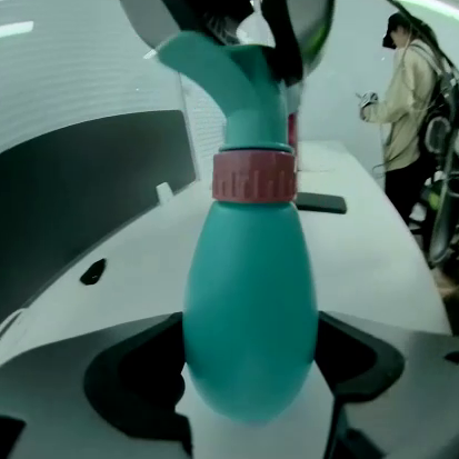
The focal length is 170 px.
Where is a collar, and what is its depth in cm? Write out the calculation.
Pixel: (256, 175)
Edges: (254, 149), (254, 202)
Size in pixels = 202 - 149 = 53 px
Actual size: about 1.8 cm
Distance from the camera = focal length * actual size / size in pixels = 170 * 1.8 / 53 = 5.8 cm
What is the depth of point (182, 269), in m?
0.225
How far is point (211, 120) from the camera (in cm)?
64.2
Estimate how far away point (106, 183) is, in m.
0.291
